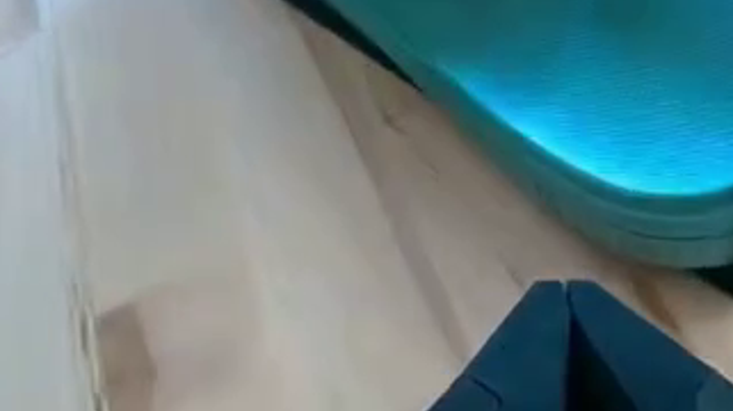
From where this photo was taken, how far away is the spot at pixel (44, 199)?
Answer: around 24.1 cm
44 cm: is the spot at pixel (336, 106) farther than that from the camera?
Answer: no
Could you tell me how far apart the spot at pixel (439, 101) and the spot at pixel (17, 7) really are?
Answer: around 17.9 cm
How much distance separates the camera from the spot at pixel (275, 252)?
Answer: around 20.3 cm
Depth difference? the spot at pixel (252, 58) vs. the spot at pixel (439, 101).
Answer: around 4.0 cm
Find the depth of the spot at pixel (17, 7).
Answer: around 29.4 cm
